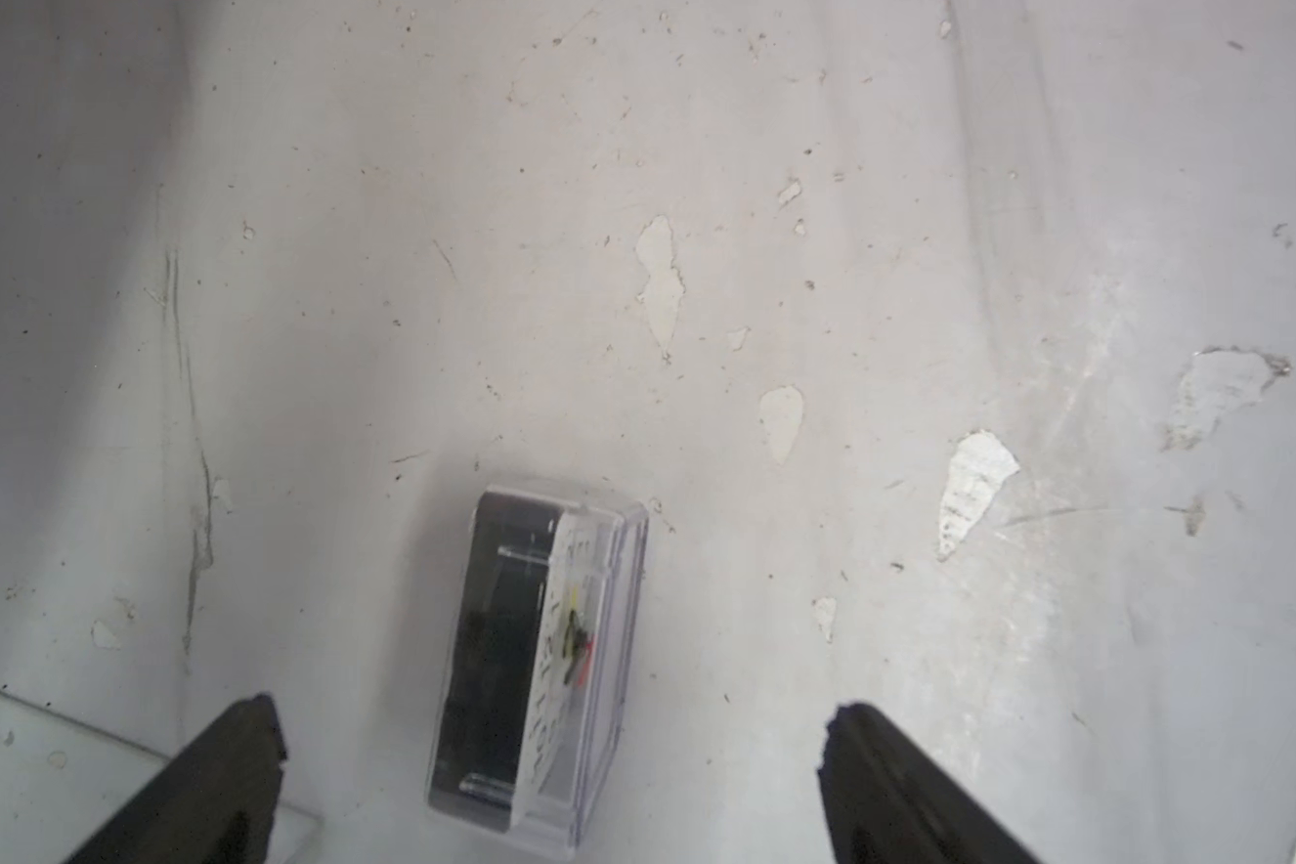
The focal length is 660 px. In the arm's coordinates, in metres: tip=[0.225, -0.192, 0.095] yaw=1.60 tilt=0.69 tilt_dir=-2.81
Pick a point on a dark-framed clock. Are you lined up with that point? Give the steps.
Dark-framed clock: pixel (511, 604)
Where the gripper would land, going straight down: (613, 668)
Error right in the picture ≈ -0.015 m
Error up in the picture ≈ 0.014 m
Picture right, in the arm's axes = (cos(yaw), sin(yaw)) = (cos(1.60), sin(1.60)) = (-0.029, 1.000)
Picture up, in the arm's axes = (-sin(yaw), cos(yaw)) = (-1.000, -0.029)
Move = error right × picture right + error up × picture up = -0.015 × (-0.029, 1.000) + 0.014 × (-1.000, -0.029) = (-0.014, -0.015) m
Goal = tip + move = (0.225, -0.192) + (-0.014, -0.015) = (0.211, -0.207) m
Length of the move = √((-0.014)² + (-0.015)²) = 0.021 m
Lined up (within 0.02 m)? 0.021 ≥ 0.02, so no
